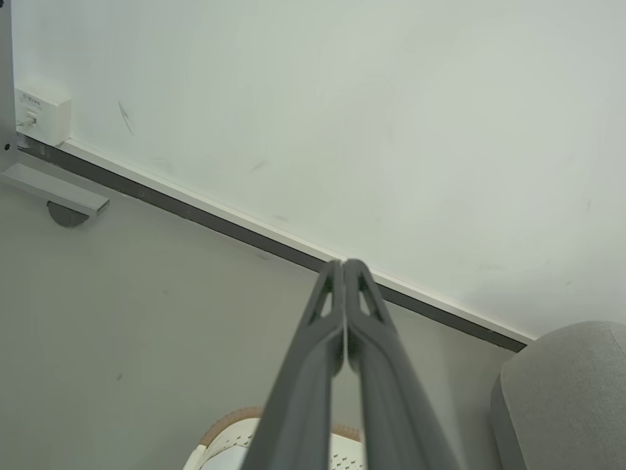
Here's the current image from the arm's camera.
depth to the spot at (497, 184)	66.7 cm.
depth to the spot at (85, 14)	59.9 cm.
depth to the spot at (309, 33)	57.2 cm.
depth to the spot at (73, 446)	42.7 cm.
